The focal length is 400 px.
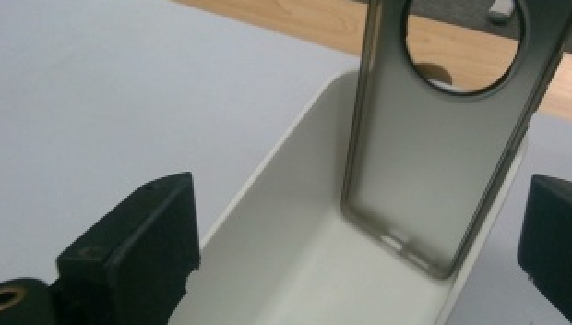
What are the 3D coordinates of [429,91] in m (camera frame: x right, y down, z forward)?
(0.065, -0.032, 0.178)

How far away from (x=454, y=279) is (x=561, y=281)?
15.3cm

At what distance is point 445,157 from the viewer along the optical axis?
18.8 centimetres

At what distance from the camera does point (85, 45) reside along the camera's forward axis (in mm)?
447

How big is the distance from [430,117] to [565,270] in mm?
115

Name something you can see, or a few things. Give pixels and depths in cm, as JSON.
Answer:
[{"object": "phone case", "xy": [449, 139], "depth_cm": 18.1}, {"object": "bin", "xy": [272, 183], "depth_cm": 19.0}]

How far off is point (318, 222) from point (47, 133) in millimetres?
268

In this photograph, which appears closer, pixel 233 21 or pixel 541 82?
pixel 541 82

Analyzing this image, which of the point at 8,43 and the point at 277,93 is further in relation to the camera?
the point at 8,43

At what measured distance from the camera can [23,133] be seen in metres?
0.381

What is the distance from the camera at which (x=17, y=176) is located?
34.9 cm

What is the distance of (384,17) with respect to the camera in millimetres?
175

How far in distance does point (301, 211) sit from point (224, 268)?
6.1 centimetres

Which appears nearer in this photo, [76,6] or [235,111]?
[235,111]

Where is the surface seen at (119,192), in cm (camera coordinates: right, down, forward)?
(-12.6, 2.3, 31.7)

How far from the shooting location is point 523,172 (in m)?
0.257

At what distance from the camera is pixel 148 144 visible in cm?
34.2

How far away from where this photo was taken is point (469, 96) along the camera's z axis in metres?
0.165
